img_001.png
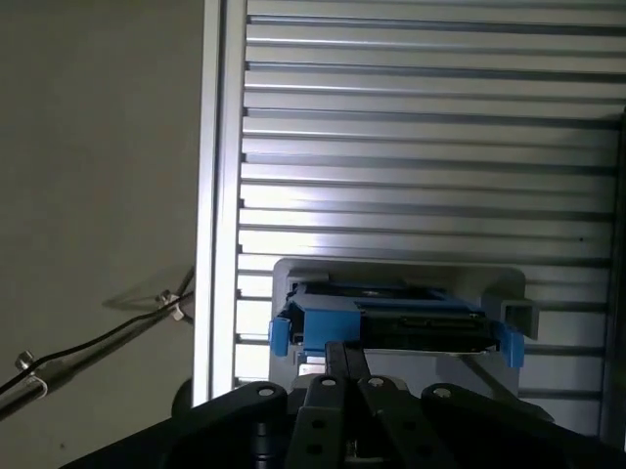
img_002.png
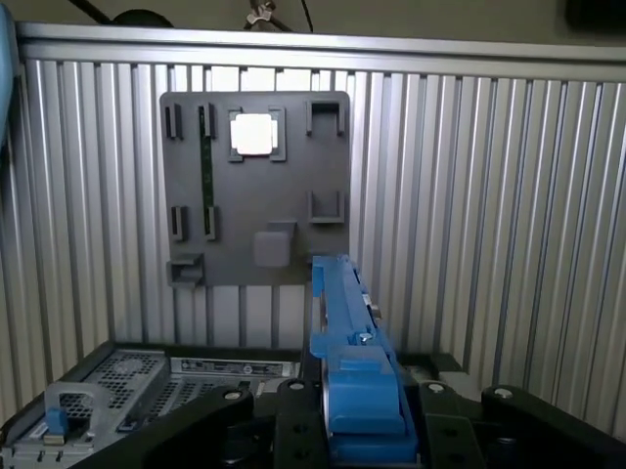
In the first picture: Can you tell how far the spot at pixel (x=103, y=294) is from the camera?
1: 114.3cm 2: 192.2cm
1
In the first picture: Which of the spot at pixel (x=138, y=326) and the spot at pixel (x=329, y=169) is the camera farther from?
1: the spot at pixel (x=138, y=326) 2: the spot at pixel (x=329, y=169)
1
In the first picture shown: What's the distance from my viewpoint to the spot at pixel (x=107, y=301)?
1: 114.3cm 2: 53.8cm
1
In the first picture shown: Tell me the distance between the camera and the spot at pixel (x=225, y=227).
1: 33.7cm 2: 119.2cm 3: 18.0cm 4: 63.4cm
1
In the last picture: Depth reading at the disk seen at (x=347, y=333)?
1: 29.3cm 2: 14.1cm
2
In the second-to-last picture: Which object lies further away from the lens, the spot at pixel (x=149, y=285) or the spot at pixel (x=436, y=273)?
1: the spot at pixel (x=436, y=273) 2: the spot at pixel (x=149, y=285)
2
